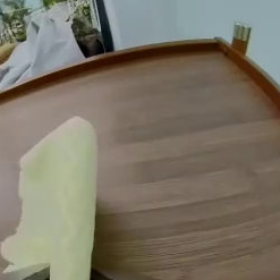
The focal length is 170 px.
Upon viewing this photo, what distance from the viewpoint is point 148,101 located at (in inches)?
7.50

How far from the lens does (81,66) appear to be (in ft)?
0.774

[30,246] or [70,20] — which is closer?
[30,246]

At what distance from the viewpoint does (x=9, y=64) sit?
513mm

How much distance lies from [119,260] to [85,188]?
0.056m

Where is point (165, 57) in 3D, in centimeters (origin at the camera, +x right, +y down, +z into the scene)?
(3.9, -11.4, 25.0)

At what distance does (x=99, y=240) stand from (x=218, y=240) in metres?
0.080

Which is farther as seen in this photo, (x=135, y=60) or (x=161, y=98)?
(x=135, y=60)

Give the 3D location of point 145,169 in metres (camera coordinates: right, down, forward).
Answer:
(0.005, 0.023, 0.138)

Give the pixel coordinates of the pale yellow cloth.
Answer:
[58,215]

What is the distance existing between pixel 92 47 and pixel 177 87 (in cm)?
47.8

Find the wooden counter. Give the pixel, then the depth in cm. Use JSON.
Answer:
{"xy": [209, 173], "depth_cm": 13.6}

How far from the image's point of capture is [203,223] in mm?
112

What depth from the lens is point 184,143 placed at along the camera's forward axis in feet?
0.505

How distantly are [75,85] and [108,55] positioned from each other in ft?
0.216

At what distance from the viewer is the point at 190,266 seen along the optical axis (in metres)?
0.094

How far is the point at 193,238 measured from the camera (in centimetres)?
10.5

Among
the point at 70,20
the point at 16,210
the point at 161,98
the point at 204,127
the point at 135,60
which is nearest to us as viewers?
the point at 16,210

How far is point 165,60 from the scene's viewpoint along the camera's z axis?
244 millimetres
